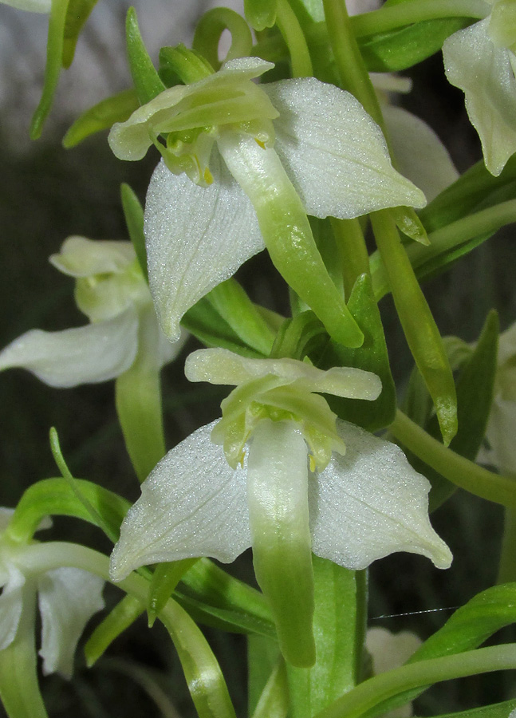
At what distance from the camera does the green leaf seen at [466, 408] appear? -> 7.7 centimeters
